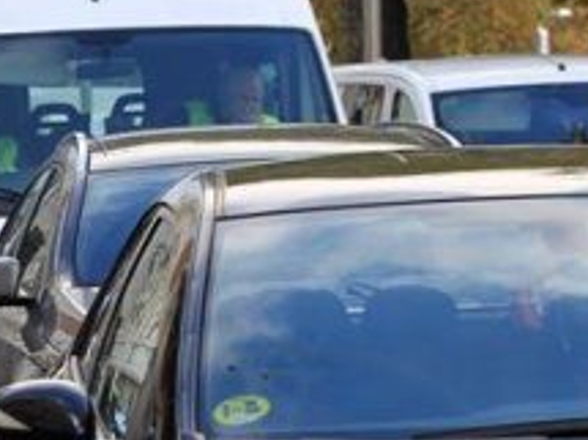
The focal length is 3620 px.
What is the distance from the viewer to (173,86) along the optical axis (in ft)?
50.6

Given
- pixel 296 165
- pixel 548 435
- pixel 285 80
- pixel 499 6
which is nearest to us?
pixel 548 435

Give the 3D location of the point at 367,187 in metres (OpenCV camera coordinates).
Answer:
(0.16, -0.07, 7.81)

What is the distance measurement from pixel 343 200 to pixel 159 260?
1.45 ft

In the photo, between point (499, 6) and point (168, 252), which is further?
point (499, 6)

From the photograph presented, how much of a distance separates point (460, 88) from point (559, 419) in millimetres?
13768

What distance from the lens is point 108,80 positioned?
15.4 meters

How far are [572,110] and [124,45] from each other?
568cm

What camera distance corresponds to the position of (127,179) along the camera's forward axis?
462 inches

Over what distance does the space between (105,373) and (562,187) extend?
42.8 inches

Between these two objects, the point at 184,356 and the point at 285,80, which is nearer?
the point at 184,356

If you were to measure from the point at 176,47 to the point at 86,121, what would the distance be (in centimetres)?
51

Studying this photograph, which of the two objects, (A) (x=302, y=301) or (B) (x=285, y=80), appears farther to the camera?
(B) (x=285, y=80)

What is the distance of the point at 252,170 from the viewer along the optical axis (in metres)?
8.13

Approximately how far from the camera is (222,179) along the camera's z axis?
8.02 m

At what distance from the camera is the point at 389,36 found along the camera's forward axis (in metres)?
38.7

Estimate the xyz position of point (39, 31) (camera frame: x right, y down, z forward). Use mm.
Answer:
(-1079, -802, 15367)

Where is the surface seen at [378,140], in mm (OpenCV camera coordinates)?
(266, -250, 11451)

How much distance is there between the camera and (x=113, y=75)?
15420mm

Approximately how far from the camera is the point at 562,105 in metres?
20.7

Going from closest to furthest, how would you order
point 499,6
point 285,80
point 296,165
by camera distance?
point 296,165 → point 285,80 → point 499,6

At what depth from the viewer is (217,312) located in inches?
288

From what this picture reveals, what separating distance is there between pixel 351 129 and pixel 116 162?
80 cm
